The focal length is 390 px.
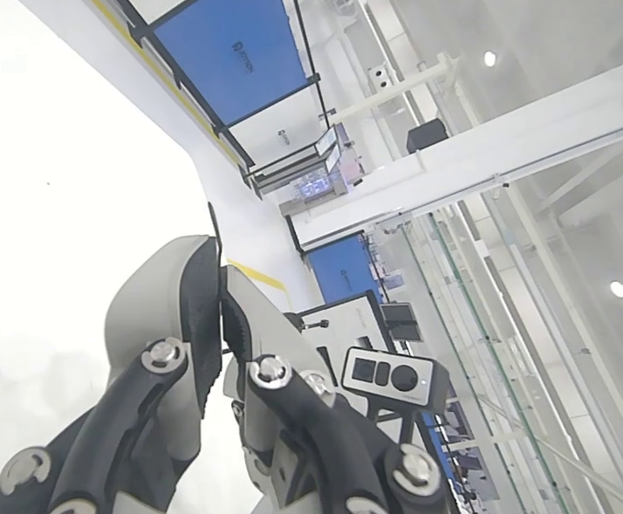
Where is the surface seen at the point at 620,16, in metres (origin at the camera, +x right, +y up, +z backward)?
(1.995, 1.655, -3.252)

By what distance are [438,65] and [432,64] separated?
0.39 m

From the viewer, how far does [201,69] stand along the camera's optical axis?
2131 mm

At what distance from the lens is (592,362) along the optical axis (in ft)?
15.44

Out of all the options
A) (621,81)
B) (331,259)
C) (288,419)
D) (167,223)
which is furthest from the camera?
(331,259)

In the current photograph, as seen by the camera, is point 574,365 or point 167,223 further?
point 574,365

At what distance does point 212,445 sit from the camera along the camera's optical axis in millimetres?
409

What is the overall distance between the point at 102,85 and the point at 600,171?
4490 millimetres

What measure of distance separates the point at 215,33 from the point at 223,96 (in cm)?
46.1

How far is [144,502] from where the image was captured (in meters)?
0.07

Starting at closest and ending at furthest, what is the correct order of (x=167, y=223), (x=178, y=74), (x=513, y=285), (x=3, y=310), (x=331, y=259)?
1. (x=3, y=310)
2. (x=167, y=223)
3. (x=178, y=74)
4. (x=331, y=259)
5. (x=513, y=285)

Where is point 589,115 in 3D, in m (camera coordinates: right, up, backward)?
(1.793, 0.977, -3.217)

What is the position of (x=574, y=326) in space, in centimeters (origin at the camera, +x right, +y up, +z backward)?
(247.5, -68.3, -470.2)

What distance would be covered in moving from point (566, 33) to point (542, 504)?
184.55 inches

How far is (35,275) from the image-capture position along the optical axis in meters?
0.25

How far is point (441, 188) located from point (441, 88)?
168.2 centimetres

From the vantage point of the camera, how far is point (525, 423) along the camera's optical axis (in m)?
5.00

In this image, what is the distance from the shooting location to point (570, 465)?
5.02 m

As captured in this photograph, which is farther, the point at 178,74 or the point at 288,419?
the point at 178,74

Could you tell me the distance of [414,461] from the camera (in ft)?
0.26

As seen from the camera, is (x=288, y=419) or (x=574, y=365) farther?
(x=574, y=365)

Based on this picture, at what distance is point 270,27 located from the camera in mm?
2079

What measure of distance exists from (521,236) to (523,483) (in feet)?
8.93
